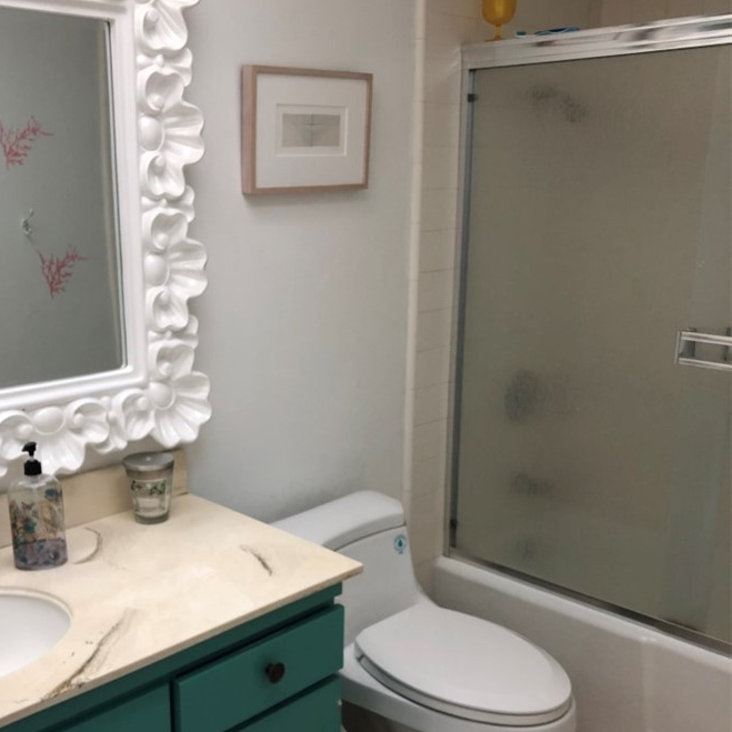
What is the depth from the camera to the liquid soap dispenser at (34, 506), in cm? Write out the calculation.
Opposite edges: (29, 442), (42, 569)
True size across the line of sight ~ 23.2 cm
Size in the image = sqrt((42 - 29)**2 + (569 - 442)**2) = 128 px
Focal length ~ 920 px
Distance from the camera = focal length * true size / size in the image = 920 * 23.2 / 128 = 166.8 cm
